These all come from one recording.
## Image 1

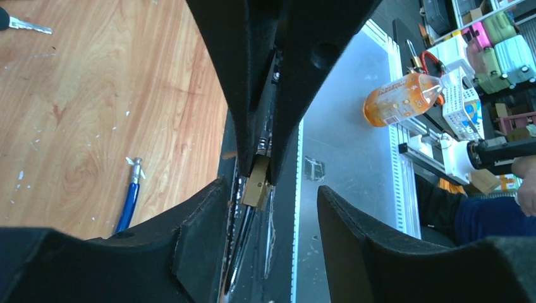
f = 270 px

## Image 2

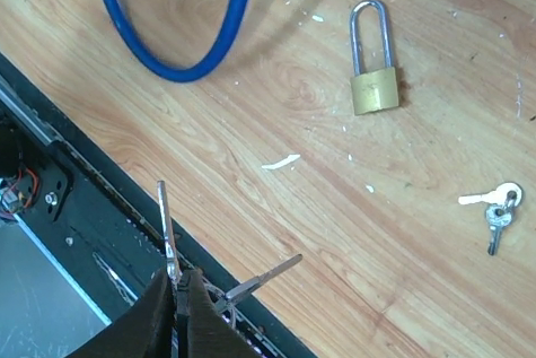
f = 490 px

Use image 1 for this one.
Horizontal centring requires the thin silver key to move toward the right.
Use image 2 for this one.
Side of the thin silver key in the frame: right.
